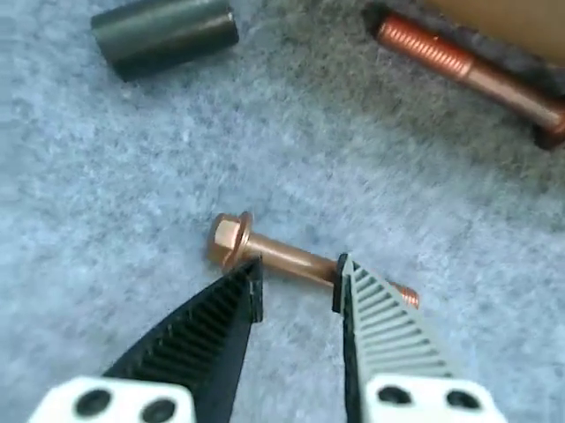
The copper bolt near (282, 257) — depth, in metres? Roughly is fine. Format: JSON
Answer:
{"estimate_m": 0.12}
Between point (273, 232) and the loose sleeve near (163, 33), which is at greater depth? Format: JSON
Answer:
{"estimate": "point (273, 232)"}
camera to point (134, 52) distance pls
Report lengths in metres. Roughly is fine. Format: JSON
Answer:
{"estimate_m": 0.10}
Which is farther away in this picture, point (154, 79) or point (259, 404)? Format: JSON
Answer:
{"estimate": "point (259, 404)"}
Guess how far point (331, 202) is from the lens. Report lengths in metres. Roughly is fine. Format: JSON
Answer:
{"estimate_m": 0.13}
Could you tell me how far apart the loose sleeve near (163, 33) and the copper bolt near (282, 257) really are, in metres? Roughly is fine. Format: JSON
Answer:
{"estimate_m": 0.07}
